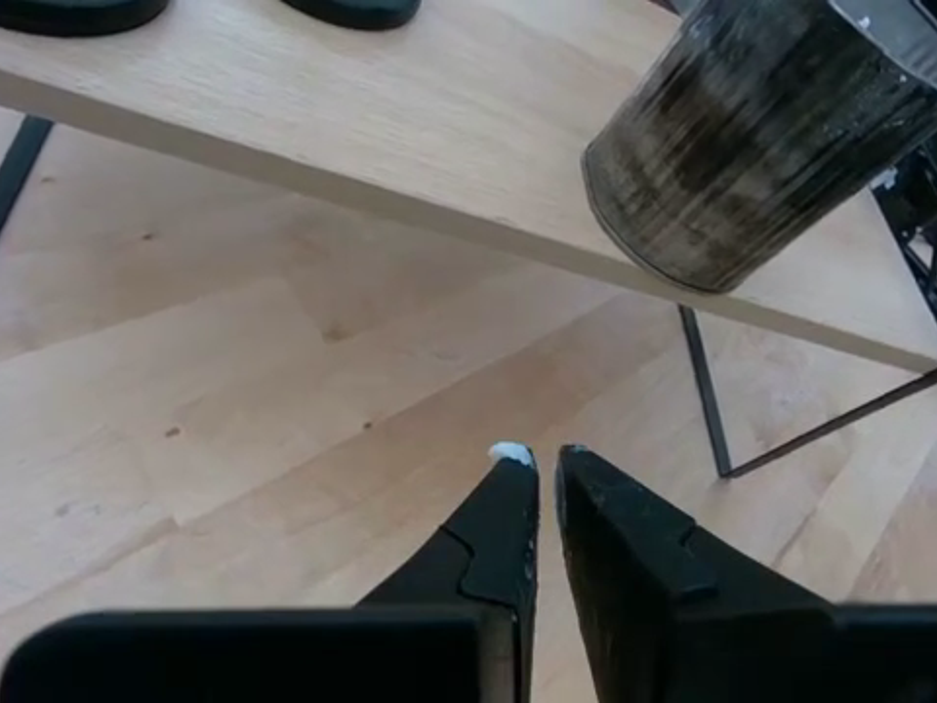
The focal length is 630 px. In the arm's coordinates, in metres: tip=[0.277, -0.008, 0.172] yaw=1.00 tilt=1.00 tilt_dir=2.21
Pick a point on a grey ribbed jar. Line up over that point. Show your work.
Grey ribbed jar: at (797, 88)
Going straight down, the gripper lands at: (286, 623)
Error right in the image ≈ 0.063 m
Error up in the image ≈ 0.104 m
Image right, in the arm's axes = (cos(yaw), sin(yaw)) = (cos(1.00), sin(1.00)) = (0.540, 0.841)
Image up, in the arm's axes = (-sin(yaw), cos(yaw)) = (-0.841, 0.540)
Move = error right × image right + error up × image up = 0.063 × (0.540, 0.841) + 0.104 × (-0.841, 0.540) = (-0.053, 0.109) m
Goal = tip + move = (0.277, -0.008) + (-0.053, 0.109) = (0.224, 0.101) m
Length of the move = √((-0.053)² + 0.109²) = 0.121 m
Lined up already (within 0.02 m)? 0.121 ≥ 0.02, so no
